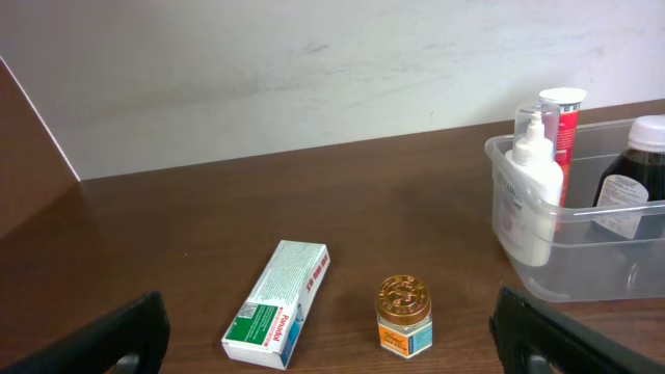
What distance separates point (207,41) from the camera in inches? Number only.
21.7

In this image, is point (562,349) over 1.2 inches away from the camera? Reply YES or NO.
YES

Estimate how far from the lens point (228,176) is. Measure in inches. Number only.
23.2

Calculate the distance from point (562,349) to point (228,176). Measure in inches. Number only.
22.6

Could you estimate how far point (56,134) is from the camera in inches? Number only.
25.2

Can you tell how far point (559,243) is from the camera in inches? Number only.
9.8

